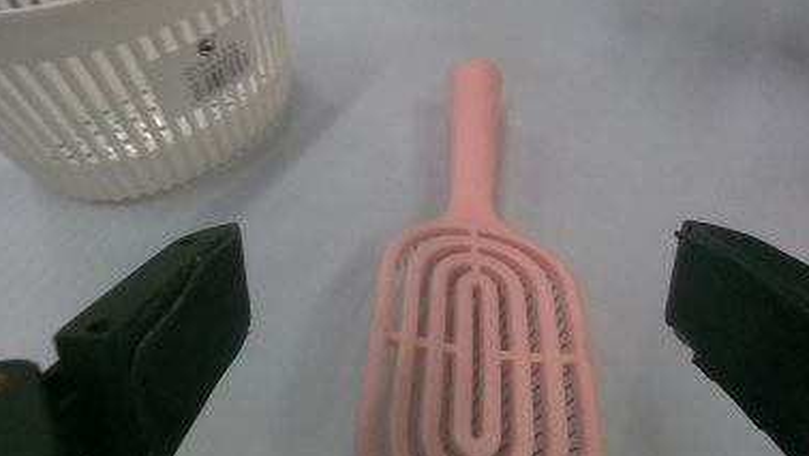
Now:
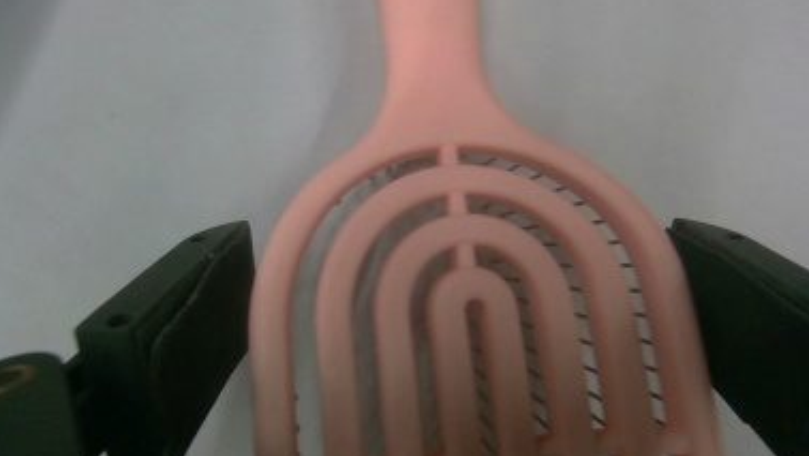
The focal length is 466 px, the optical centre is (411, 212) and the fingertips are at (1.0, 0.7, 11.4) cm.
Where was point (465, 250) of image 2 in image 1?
[475, 266]
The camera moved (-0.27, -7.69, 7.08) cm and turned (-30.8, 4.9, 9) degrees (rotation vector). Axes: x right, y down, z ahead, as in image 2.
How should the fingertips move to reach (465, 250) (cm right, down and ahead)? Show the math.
In image 1: (475, 266)
Lens distortion: small
Without the rotation = (475, 266) rotated by (30.8, -4.9, -9) degrees = (425, -5)
Shift in y = -5 - 250 = -255 px
Pixels from centre = -5 - 212 = -217 px
Depth = (focal length × move down - pixels from centre × move ahead) / shift = (466 × (-7.69) - (-217) × 7.08) / (-255) = (-3583.54 - (-1536.36)) / (-255) = -2047.18 / (-255) = 8.0 cm
Right of the camera = (x - centre x) × depth / focal length = (465 - 411) × 8.0 / 466 = 0.9 cm
Down from the camera = (y - centre y) × depth / focal length = (250 - 212) × 8.0 / 466 = 0.7 cm
Offset = (right, down, depth) - fingertips = (0.9, 0.7, 8.0) - (1.0, 0.7, 11.4) = (-0.1, 0.0, -3.4) cm
Between the fingers? maybe
